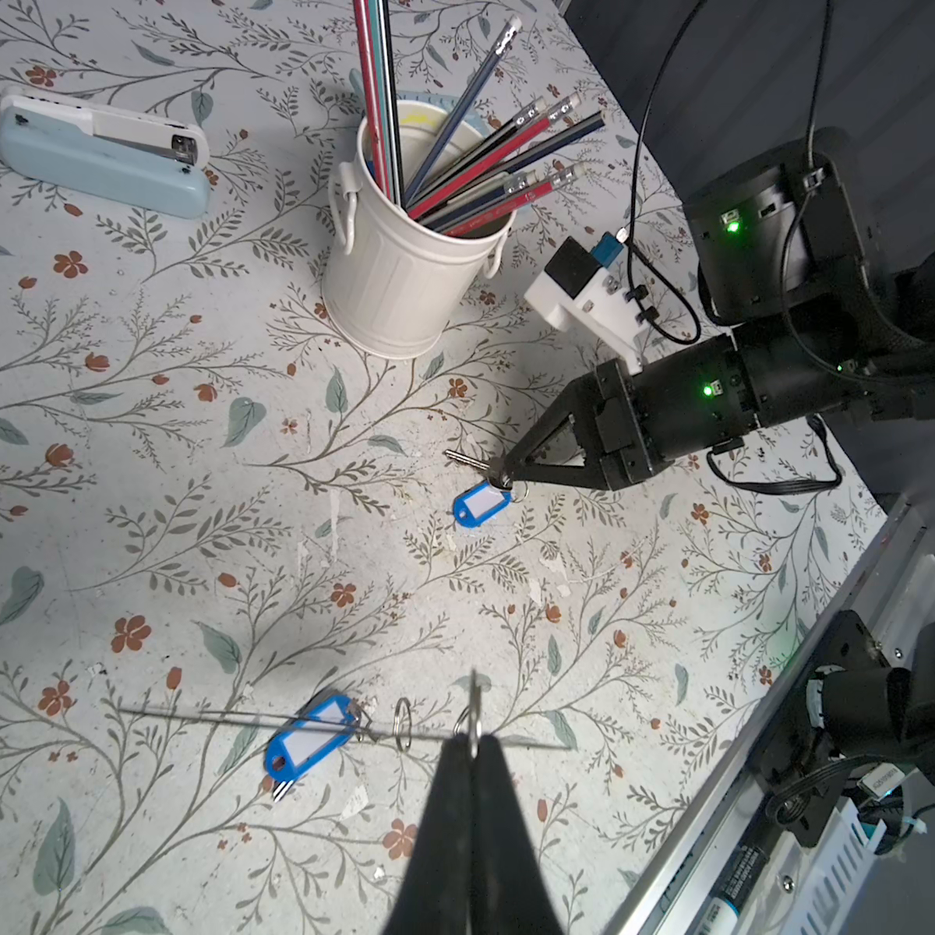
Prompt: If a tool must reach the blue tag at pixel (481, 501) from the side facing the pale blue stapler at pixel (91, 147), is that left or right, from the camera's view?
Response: Left

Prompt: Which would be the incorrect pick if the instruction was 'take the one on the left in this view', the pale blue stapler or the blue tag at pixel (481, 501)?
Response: The blue tag

